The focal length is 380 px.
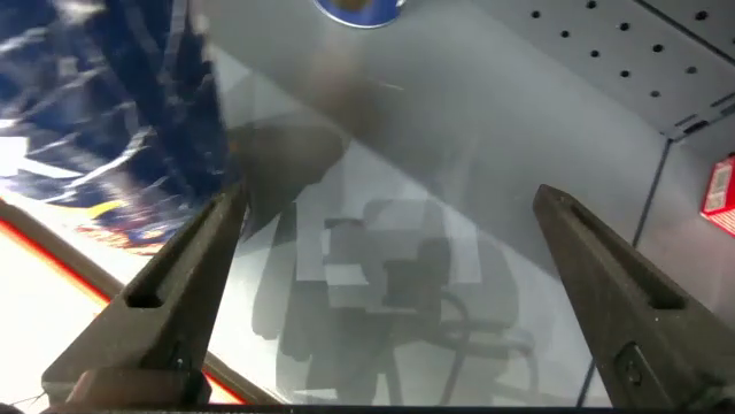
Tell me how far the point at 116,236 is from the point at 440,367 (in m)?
0.162

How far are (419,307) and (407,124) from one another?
0.119 meters

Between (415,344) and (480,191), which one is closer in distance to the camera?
(415,344)

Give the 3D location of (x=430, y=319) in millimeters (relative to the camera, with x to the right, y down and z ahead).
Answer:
(36, 61, 207)

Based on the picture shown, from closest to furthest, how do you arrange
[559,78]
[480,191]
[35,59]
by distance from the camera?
[35,59]
[480,191]
[559,78]

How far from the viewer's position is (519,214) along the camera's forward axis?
24.6 cm

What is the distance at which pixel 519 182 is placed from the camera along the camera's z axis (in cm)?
25.5

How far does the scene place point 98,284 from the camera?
183 millimetres

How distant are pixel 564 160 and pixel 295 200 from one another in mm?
194

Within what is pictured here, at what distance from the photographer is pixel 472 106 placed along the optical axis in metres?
0.270

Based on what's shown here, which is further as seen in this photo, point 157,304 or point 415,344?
point 415,344

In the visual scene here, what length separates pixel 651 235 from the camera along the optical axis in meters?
0.260

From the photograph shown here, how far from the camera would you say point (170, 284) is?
0.271 feet

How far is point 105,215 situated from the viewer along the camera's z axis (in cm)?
11.0

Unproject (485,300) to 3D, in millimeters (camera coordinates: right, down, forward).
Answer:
(70, 54, 219)

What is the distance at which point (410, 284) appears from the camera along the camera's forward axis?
0.212 metres

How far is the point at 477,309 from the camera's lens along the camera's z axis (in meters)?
0.215

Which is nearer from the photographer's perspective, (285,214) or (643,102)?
(285,214)

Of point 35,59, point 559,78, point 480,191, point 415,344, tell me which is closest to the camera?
point 35,59

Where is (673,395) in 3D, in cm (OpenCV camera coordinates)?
(5.5, 3.3, 6.6)

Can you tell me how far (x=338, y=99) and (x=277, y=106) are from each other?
4.0cm

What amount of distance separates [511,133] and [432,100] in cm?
6.2

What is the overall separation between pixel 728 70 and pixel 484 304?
19.8cm
